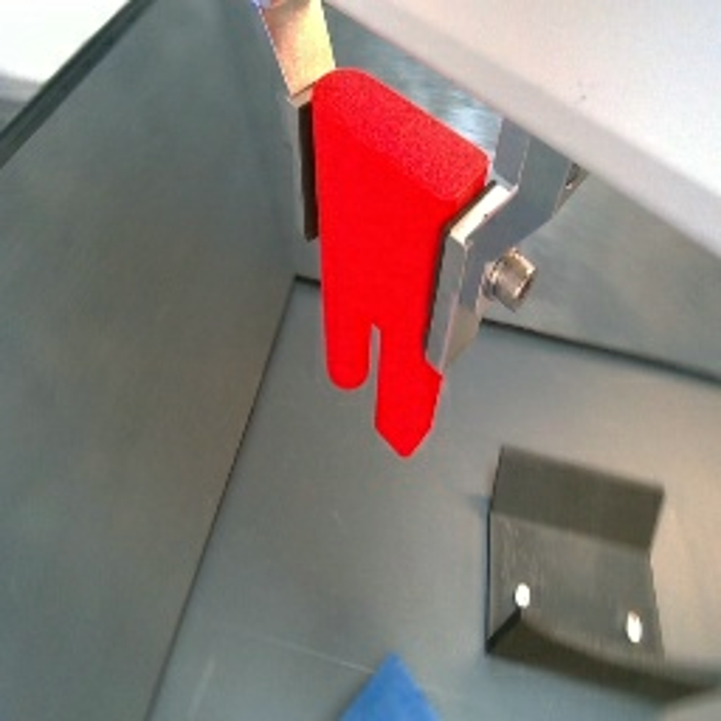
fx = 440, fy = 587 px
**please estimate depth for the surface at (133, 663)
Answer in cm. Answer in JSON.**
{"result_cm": 27.1}

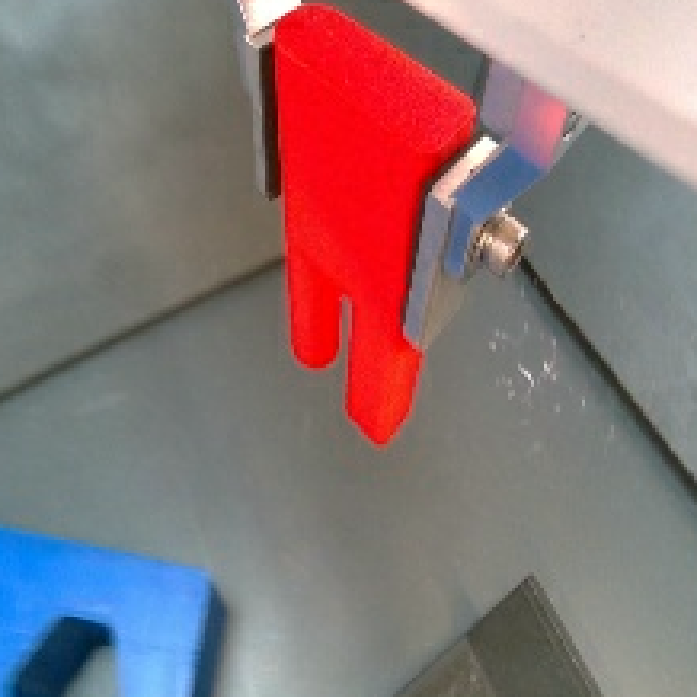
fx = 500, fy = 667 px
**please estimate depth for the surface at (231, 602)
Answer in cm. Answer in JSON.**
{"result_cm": 25.0}

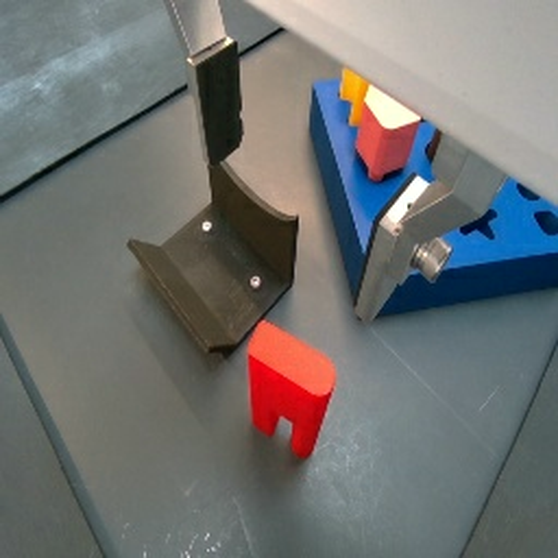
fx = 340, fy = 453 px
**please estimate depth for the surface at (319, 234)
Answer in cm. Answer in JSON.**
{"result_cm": 37.3}

